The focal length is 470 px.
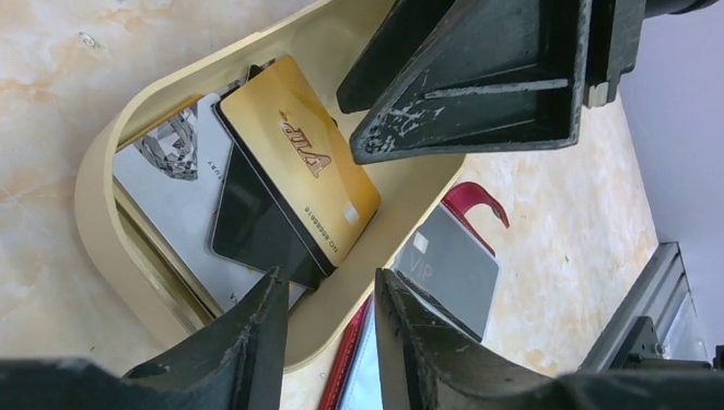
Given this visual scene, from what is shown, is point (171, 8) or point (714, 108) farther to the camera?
point (714, 108)

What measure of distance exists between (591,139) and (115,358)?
501 millimetres

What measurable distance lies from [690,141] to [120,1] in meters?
0.704

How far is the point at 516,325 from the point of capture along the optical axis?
0.343 metres

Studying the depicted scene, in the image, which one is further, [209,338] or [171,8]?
[171,8]

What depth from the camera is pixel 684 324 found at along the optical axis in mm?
643

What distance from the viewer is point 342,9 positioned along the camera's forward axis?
8.78 inches

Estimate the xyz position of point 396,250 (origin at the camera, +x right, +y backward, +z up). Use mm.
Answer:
(14, -196, -19)

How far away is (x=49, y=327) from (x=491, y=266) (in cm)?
24.2

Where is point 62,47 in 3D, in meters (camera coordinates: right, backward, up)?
(-0.103, -0.156, 0.054)

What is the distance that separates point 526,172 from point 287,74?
0.822 feet

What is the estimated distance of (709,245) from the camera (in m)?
0.668

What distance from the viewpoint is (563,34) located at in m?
0.156

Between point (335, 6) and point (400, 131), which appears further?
point (335, 6)

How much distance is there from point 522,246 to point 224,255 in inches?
10.31

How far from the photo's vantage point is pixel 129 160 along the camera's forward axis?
0.499 ft

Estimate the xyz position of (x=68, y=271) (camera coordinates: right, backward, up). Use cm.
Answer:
(-9.5, -14.5, -2.1)

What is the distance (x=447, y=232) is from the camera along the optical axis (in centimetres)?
27.6

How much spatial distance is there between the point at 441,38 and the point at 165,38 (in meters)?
0.108

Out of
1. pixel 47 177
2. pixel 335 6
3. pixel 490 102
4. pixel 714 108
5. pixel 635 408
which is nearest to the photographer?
pixel 635 408

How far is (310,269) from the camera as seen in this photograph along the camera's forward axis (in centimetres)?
19.8

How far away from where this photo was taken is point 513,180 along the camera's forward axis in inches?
14.69

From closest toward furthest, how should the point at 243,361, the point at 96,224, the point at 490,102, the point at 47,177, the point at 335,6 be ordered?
the point at 243,361 → the point at 96,224 → the point at 47,177 → the point at 490,102 → the point at 335,6
